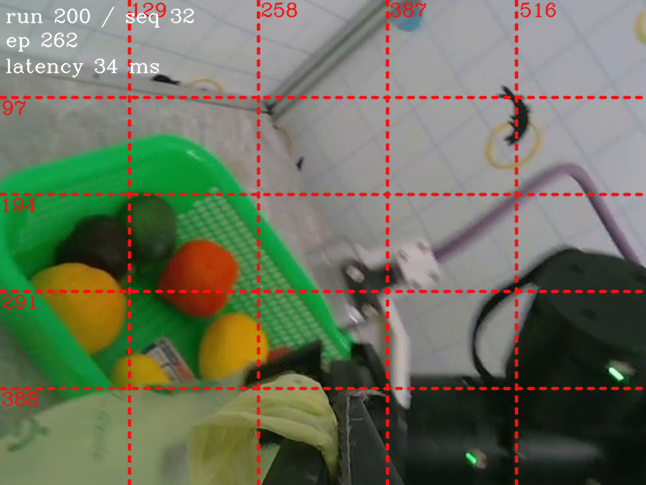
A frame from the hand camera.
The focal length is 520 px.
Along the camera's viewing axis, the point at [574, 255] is 22.7 centimetres out.
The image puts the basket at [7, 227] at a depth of 34.0 centimetres.
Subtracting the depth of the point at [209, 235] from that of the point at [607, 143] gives 14.2 centimetres.
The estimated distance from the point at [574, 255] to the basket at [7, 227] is 34.0 centimetres.
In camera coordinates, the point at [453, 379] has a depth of 26.0 centimetres.
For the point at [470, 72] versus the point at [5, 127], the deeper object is the point at [470, 72].
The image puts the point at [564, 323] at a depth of 19.9 centimetres.
